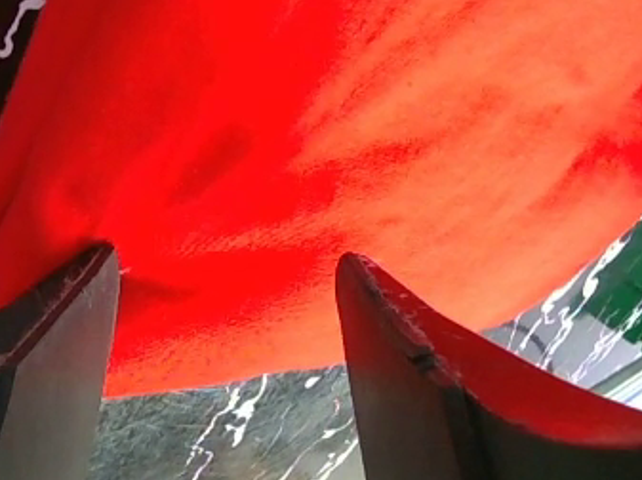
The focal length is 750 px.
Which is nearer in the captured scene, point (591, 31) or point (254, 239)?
point (254, 239)

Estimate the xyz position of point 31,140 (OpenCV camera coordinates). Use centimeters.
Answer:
(-4.9, -1.7, 12.1)

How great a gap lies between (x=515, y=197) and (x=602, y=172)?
46 mm

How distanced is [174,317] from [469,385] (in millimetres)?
93

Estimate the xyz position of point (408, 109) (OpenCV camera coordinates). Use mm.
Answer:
(20, -31, 175)

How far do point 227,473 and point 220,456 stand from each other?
0.019 meters

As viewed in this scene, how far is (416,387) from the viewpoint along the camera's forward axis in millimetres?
88

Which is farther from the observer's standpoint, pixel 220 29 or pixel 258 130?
pixel 258 130

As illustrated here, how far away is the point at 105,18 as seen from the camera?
4.44 inches

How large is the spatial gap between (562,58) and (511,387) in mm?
144

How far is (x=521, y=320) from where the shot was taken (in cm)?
40.5

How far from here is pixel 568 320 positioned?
0.475 m

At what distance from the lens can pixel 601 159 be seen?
25.7cm

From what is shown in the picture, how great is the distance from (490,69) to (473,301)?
10.4cm

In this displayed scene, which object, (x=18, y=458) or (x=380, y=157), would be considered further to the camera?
(x=380, y=157)

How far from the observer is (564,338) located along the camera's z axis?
0.494 m

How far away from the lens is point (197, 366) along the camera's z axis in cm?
18.0

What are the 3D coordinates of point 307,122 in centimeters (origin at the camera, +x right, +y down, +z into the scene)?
(-0.3, -2.4, 15.4)

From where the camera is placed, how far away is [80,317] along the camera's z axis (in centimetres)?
10.8

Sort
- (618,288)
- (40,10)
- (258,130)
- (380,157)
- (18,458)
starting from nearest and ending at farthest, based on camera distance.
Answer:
(18,458) < (40,10) < (258,130) < (380,157) < (618,288)

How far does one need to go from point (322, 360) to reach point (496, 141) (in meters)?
0.079

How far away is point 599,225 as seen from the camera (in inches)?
11.07

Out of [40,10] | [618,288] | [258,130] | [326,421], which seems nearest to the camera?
[40,10]
